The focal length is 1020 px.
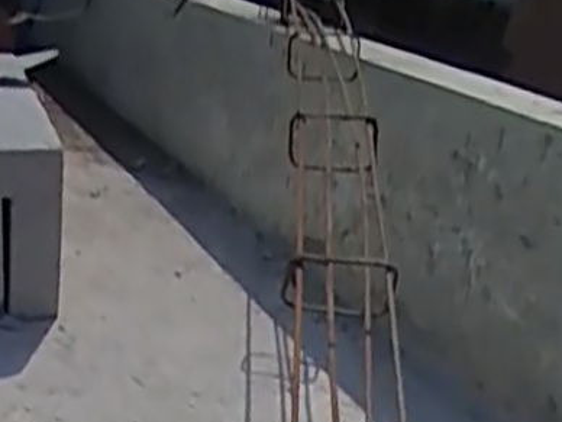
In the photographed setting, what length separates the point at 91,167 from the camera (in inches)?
84.72

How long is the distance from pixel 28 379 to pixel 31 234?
213mm

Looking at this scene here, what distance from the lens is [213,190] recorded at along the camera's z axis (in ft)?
6.93

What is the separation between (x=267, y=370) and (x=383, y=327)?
1.601 ft

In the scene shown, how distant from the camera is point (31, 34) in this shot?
2728 millimetres

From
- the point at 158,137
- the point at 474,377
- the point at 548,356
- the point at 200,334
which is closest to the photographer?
the point at 548,356

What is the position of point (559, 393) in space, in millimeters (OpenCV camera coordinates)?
(320, 210, 1191)

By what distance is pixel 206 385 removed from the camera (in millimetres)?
1380

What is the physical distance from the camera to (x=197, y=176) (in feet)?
7.20

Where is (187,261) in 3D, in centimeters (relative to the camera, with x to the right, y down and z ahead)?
(-16.3, 8.8, 176.9)

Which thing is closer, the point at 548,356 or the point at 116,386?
the point at 548,356

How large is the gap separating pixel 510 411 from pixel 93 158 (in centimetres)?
122.7

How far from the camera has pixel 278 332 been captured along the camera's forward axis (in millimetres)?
1521

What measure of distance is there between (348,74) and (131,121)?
1031 millimetres

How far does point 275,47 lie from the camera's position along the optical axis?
5.734 feet

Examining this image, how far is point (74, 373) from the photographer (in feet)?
4.64

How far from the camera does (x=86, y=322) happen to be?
153.7 centimetres

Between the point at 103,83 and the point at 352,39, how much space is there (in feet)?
3.61

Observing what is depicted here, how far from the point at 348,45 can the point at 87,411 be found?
2.253ft

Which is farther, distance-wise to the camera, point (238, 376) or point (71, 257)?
point (71, 257)

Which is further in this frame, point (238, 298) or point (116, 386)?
point (238, 298)

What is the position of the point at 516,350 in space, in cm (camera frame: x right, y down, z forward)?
(29.4, 17.4, 129.1)

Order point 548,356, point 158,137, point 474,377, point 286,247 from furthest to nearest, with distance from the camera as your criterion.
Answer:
point 158,137 → point 286,247 → point 474,377 → point 548,356
